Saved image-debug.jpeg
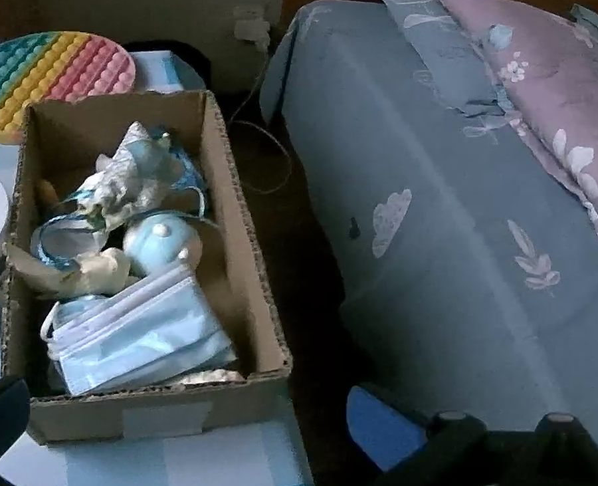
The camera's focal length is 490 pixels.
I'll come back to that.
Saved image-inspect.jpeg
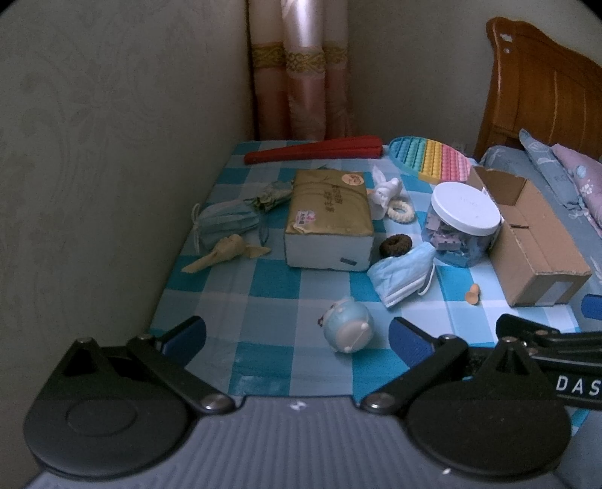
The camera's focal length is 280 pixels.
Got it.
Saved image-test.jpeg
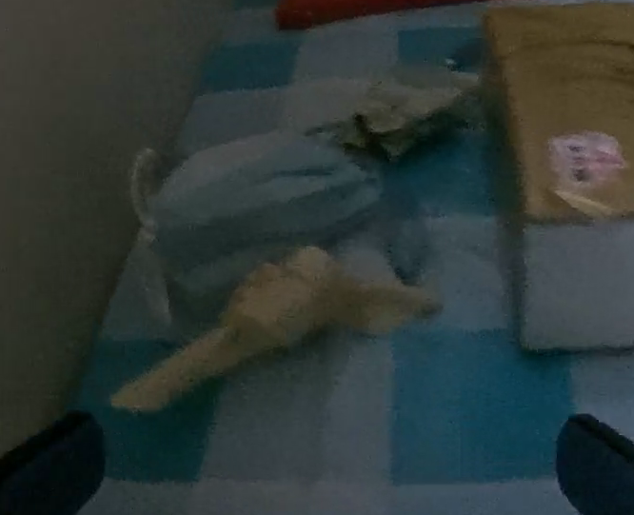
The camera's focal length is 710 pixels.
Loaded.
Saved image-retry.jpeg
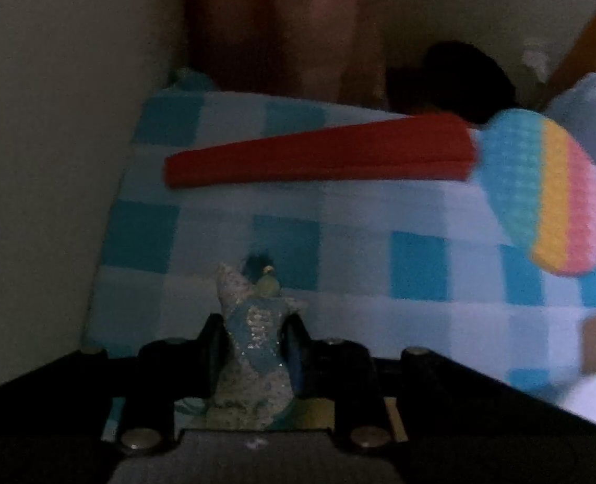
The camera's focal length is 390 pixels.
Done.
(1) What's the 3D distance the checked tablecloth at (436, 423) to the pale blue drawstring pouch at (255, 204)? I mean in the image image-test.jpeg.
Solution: 3.8 inches.
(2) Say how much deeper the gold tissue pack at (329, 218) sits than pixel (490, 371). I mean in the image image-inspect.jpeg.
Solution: 9.2 inches.
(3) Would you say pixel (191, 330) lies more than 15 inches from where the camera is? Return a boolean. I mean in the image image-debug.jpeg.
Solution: False
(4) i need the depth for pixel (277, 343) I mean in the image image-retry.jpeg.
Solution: 5.4 inches.
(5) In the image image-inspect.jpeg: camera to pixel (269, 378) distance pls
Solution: 9.2 inches.
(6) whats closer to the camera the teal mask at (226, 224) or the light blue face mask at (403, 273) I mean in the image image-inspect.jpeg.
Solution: The light blue face mask.
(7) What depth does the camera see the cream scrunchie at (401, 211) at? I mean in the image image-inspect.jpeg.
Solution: 15.8 inches.
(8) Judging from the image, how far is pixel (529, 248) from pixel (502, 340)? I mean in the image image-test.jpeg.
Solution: 1.9 inches.
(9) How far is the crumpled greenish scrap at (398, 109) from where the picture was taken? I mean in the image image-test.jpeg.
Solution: 11.4 inches.
